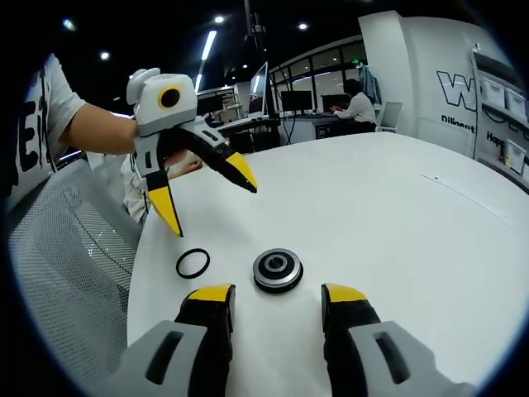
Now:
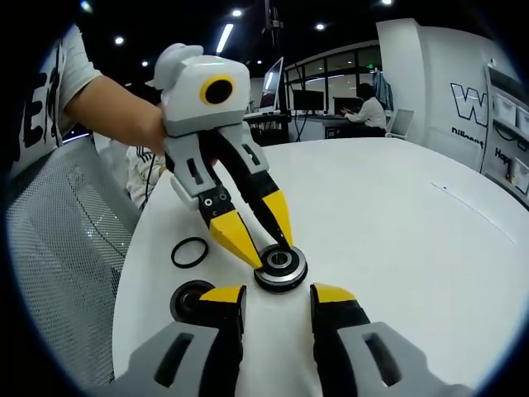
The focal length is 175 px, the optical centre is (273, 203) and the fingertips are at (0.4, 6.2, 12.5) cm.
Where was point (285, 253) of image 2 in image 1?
[281, 257]
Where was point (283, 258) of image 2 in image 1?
[280, 262]
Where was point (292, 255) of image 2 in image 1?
[287, 259]
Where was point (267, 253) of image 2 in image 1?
[264, 258]
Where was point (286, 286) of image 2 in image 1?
[284, 287]
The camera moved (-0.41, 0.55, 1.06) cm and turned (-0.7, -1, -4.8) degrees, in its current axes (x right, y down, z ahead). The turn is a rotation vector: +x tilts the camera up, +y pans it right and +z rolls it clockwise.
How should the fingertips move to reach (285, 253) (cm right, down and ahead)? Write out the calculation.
Same point in image 1: (281, 257)
Lens distortion: small
With the camera's turn undone = (281, 257) rotated by (0.7, 1, 4.8) degrees = (280, 255)
Disparity in x = 280 - 285 = -5 px, too small to triangulate
Depth ≈ 13.3 cm
Right of the camera = (x - centre x) * depth / focal length = (285 - 273) * 13.3 / 175 = 0.9 cm
Down from the camera = (y - centre y) * depth / focal length = (253 - 203) * 13.3 / 175 = 3.8 cm
From the fingertips = (right, down, depth) - fingertips = (0.9, 3.8, 13.3) - (0.4, 6.2, 12.5) = (0.5, -2.4, 0.8) cm
Between the fingers? no
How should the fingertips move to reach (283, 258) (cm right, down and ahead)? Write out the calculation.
Same point in image 1: (280, 262)
Lens distortion: small
With the camera's turn undone = (280, 262) rotated by (0.7, 1, 4.8) degrees = (278, 260)
Disparity in x = 278 - 283 = -5 px, too small to triangulate
Depth ≈ 13.2 cm
Right of the camera ≈ 0.8 cm
Down from the camera ≈ 4.3 cm
From the fingertips = (right, down, depth) - fingertips = (0.8, 4.3, 13.2) - (0.4, 6.2, 12.5) = (0.4, -1.9, 0.7) cm
Between the fingers? no
